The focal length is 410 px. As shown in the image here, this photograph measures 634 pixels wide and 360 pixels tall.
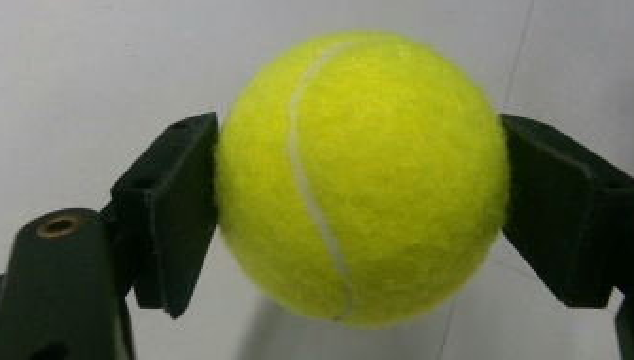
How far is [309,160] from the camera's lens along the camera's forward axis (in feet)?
0.257

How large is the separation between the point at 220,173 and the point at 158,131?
10.7 centimetres

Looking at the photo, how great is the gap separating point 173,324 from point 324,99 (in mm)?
114

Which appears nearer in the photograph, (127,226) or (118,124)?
(127,226)

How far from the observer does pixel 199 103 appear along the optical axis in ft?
0.647

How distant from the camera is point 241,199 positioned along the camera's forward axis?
0.088 m

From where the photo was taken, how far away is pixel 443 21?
233mm

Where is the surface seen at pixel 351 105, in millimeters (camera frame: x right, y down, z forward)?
(6, -14, 77)

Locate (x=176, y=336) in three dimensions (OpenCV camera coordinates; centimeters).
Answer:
(-5.1, 5.7, 15.0)

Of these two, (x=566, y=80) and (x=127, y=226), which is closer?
(x=127, y=226)

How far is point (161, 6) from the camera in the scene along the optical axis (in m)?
0.224

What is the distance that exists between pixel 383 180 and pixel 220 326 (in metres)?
0.105

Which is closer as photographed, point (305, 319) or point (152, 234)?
point (152, 234)

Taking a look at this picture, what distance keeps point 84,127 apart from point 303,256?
15.1 centimetres

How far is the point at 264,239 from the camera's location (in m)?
0.086

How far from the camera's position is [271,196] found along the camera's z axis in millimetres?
82

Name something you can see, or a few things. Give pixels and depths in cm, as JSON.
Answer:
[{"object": "ball", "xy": [360, 177], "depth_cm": 7.6}]

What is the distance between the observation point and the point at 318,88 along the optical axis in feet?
0.262
